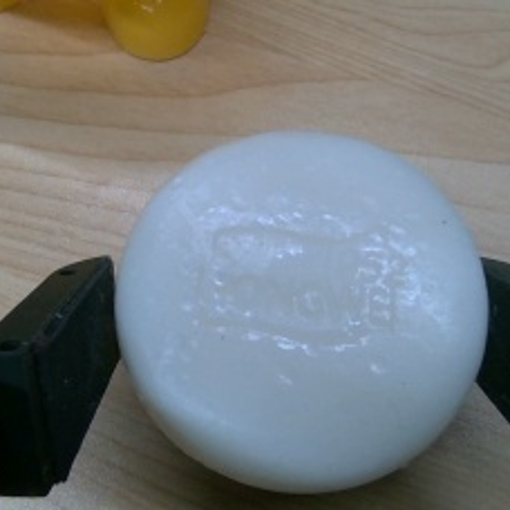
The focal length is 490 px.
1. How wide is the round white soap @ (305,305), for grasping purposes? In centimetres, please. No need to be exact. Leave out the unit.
6
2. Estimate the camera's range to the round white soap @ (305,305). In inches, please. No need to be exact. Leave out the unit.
3
